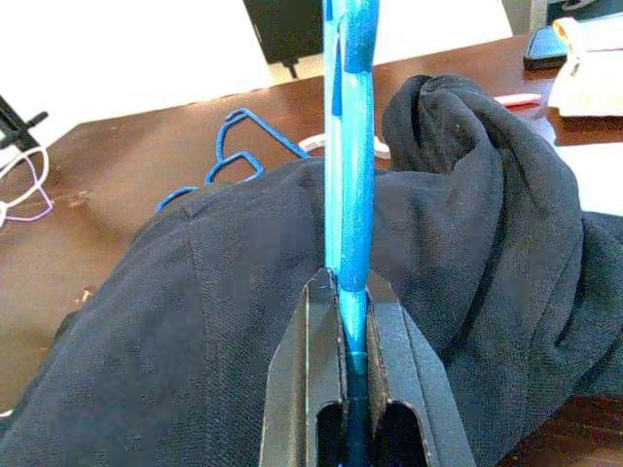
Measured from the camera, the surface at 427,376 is 7.0 centimeters away.
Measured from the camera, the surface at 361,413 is 7.4 centimeters away.
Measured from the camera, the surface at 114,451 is 12.0 centimeters away.
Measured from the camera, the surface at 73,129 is 88.2 centimeters away.
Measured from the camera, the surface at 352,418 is 7.4 centimeters away.
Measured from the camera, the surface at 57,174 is 68.2 centimeters away.
